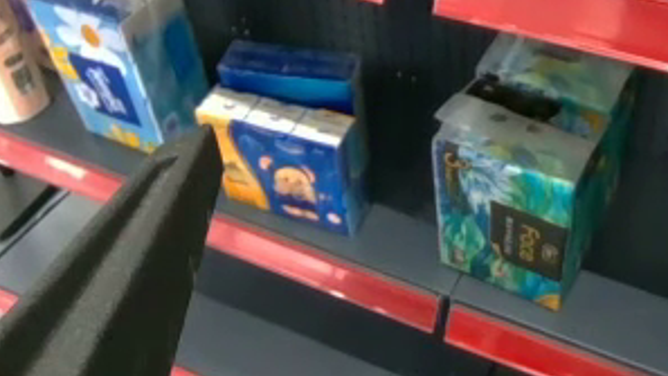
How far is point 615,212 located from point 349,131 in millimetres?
290

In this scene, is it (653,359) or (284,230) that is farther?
(284,230)

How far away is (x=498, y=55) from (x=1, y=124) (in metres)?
0.562

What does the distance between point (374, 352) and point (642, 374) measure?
429mm

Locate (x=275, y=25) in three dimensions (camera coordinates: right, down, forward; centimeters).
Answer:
(-6.6, -19.0, 89.9)

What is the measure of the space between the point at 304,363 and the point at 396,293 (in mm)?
319

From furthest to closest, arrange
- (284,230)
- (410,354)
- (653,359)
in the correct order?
1. (410,354)
2. (284,230)
3. (653,359)

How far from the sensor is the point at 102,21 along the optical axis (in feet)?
2.351

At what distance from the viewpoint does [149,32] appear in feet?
2.425

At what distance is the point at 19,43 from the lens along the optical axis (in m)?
0.845

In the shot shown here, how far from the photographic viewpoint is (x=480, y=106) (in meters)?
0.591

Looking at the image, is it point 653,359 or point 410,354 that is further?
point 410,354

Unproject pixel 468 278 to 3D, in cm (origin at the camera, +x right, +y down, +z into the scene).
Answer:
(12.7, 8.6, 69.0)

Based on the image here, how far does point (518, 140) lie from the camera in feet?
1.849

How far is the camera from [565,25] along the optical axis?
404 mm

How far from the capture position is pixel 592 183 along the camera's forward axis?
59.6 centimetres

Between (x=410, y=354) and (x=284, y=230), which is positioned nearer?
(x=284, y=230)

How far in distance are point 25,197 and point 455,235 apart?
90.3 centimetres

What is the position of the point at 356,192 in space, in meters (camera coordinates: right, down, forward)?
(0.023, 0.005, 0.714)

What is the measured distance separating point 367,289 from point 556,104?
0.828 feet

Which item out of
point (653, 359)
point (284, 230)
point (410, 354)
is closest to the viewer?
point (653, 359)

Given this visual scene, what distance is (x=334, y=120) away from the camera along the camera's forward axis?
67.2cm

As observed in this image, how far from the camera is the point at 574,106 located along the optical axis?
586 mm
